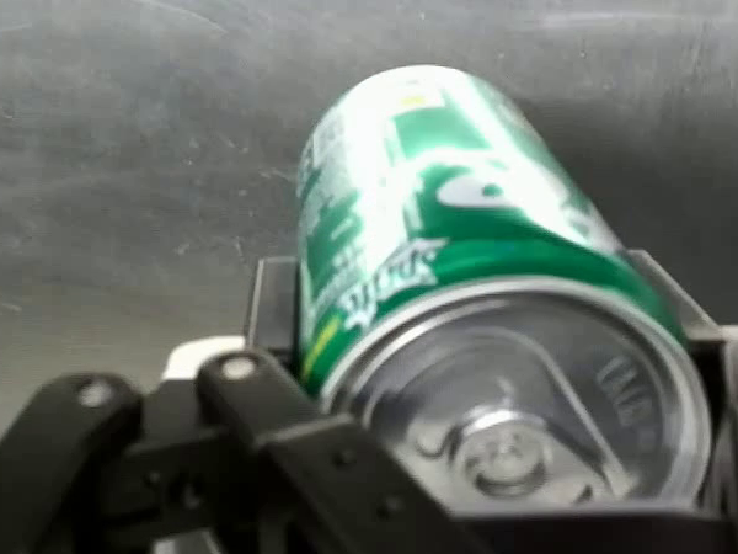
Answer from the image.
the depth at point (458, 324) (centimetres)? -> 12.9 cm.
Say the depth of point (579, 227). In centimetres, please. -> 13.9 cm.
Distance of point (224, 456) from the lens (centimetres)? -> 11.7 cm.
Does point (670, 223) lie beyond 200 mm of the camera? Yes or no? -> Yes.
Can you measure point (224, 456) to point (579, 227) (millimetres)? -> 63 mm.
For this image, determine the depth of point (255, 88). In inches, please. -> 9.8 in.
